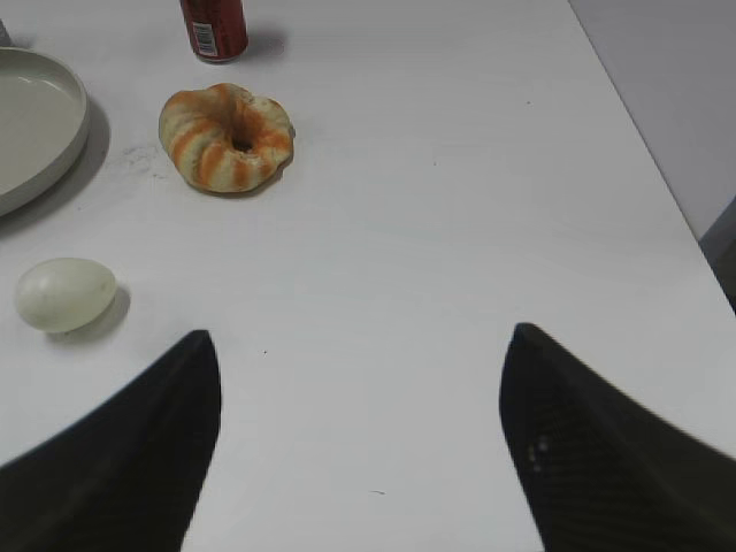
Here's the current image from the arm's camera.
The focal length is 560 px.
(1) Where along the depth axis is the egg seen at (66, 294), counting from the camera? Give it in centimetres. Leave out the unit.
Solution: 33.2
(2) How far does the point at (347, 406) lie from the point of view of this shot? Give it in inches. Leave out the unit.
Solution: 13.1
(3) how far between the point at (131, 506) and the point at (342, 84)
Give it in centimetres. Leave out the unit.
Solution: 47.7
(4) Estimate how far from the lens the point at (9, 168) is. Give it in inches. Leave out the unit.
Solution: 17.2
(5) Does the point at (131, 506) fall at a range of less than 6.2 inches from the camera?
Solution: Yes.
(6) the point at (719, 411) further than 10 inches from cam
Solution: Yes.
